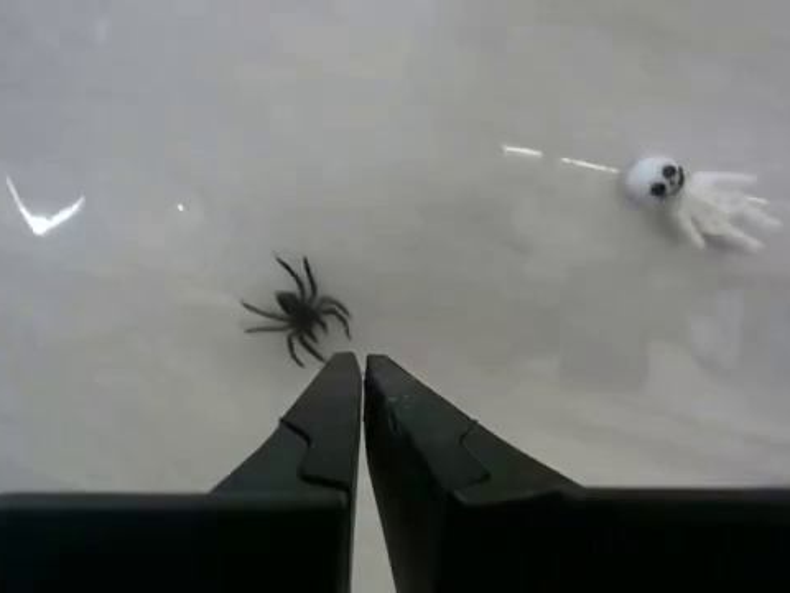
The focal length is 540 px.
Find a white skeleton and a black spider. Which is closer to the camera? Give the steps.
White skeleton: pixel (705, 200), depth: about 14.0 cm
Black spider: pixel (302, 305), depth: about 16.9 cm
Compare the depths: 14.0 < 16.9
Closer to the camera: white skeleton
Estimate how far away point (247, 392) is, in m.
0.178
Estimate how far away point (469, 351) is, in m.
0.160
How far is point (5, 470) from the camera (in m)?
0.206
